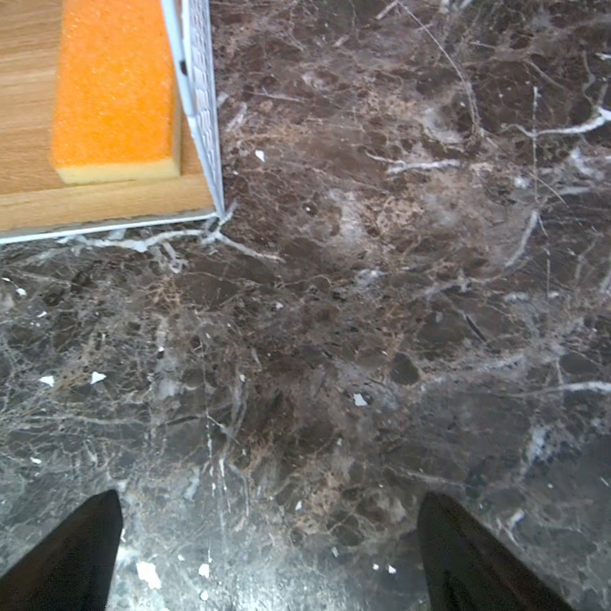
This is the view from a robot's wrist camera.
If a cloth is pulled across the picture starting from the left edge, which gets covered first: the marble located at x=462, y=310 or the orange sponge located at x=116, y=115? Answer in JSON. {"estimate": "the orange sponge"}
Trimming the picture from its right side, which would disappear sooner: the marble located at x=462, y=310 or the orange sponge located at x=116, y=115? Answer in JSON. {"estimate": "the marble"}
